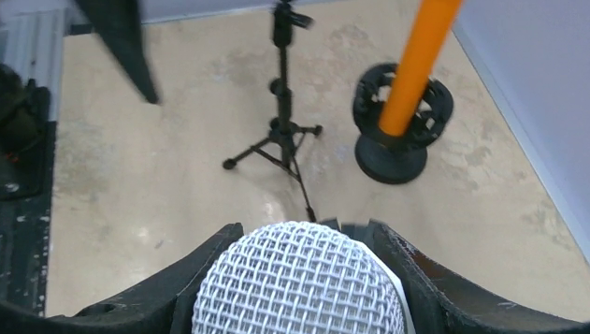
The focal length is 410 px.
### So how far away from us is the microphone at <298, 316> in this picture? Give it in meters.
Approx. 0.081 m

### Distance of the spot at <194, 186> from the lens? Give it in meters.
Approx. 0.591 m

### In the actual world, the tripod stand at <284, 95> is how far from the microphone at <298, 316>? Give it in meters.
Approx. 0.395 m

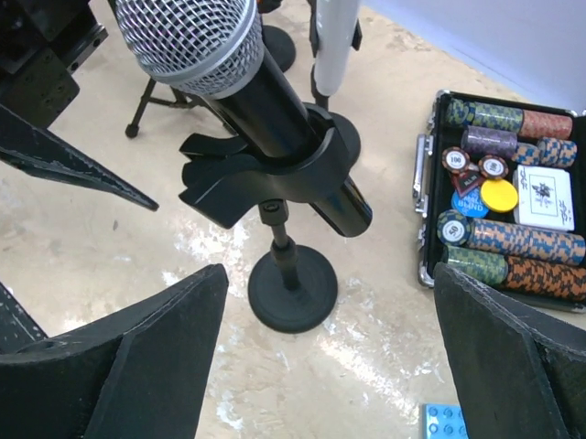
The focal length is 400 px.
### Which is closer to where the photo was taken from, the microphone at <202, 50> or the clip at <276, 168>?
The microphone

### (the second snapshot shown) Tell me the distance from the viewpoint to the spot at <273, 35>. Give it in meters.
Approx. 0.663 m

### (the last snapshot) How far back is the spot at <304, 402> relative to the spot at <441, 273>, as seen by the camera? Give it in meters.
Approx. 0.299 m

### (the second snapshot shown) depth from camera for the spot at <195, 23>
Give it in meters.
Approx. 0.145 m

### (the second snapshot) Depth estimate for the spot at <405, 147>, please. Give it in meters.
Approx. 0.573 m

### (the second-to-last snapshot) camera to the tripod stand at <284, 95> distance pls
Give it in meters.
Approx. 0.460 m

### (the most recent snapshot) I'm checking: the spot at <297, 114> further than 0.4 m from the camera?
No

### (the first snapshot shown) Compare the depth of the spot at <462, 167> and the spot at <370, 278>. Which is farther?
The spot at <462, 167>

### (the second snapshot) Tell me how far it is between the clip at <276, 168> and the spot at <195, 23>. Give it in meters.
Approx. 0.094 m

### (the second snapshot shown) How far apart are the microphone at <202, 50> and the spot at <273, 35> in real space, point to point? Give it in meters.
Approx. 0.569 m

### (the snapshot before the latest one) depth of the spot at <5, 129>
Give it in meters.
Approx. 0.567 m

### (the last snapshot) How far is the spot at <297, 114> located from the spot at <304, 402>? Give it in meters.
Approx. 0.348 m

